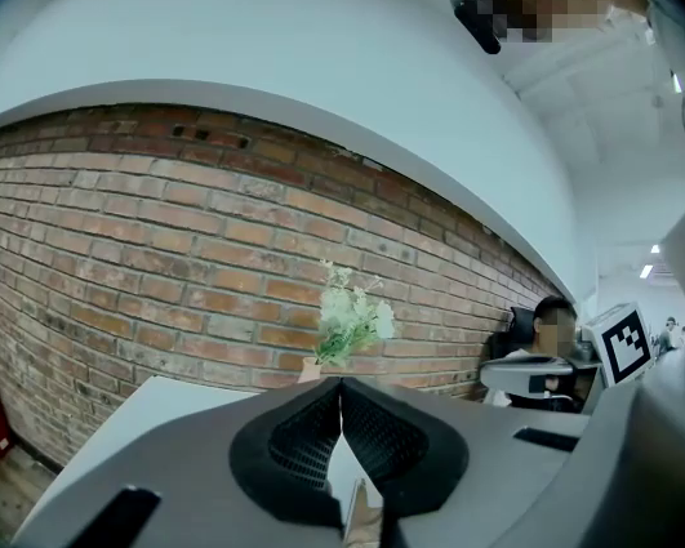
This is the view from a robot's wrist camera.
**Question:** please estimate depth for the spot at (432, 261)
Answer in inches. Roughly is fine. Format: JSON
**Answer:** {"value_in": 25}

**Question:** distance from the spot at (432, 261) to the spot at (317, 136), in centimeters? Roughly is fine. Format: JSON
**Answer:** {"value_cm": 51}

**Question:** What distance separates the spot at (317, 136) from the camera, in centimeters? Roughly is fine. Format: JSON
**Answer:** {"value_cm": 45}

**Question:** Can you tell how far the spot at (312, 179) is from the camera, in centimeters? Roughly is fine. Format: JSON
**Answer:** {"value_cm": 48}

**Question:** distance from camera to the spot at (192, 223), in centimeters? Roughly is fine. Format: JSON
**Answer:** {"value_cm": 38}

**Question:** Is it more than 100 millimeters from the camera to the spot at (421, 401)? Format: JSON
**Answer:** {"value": false}

